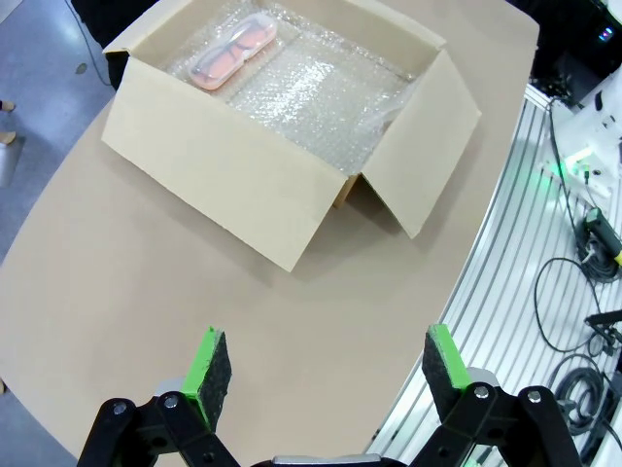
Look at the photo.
In three-dimensional space, how far apart are point (259, 259) and point (120, 232)? Tell me briefly.
My estimate is 197 mm.
Point (263, 32) and point (436, 122): distance? Tell me briefly.
Best guess: 307 mm.
Estimate the camera's range to point (259, 259). Tell me briefly.
Around 437 mm.
Is it more than 200 mm from the camera to point (263, 32)?
yes
Pick the farther one: point (365, 321) or point (166, 406). Tell me briefly.
Point (365, 321) sits farther back.
